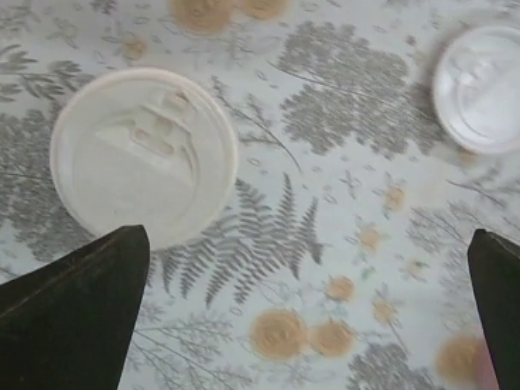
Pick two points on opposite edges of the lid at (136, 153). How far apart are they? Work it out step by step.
Physical size ≈ 8.5 cm
Edges: (52, 133), (234, 178)
Apparent size = √((234 - 52)² + (178 - 133)²) = 187 px
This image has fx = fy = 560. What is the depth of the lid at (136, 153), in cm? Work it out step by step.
Depth = focal length × physical size / apparent size = 560 × 8.5 / 187 = 25.5 cm
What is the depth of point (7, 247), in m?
0.370
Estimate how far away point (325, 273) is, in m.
0.405
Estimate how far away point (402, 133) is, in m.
0.397
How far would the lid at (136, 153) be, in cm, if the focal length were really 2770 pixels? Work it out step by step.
Depth = focal length × physical size / apparent size = 2770 × 8.5 / 187 = 125.9 cm
